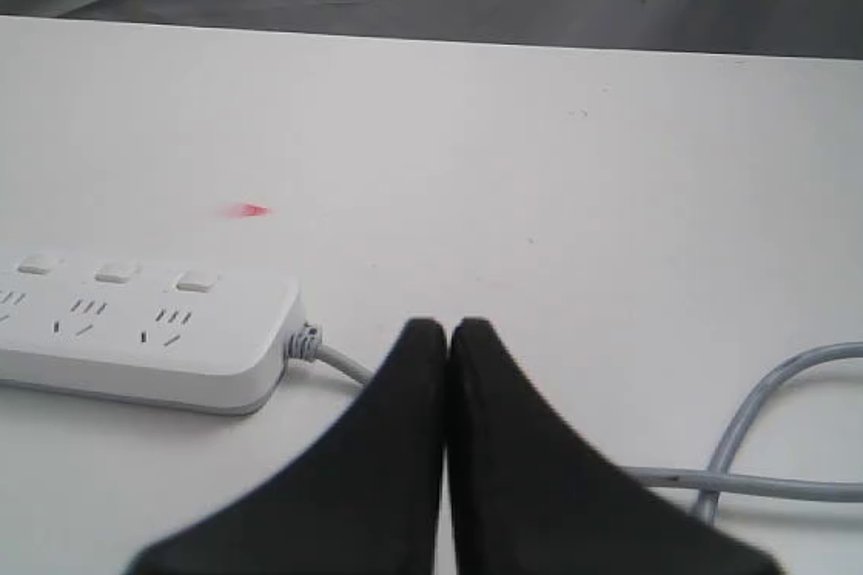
Q1. How far is it from the fingertips to the power strip at pixel (108, 329) in mm? Answer in a sentence.
A1. Measured from the fingertips, the power strip at pixel (108, 329) is 270 millimetres away.

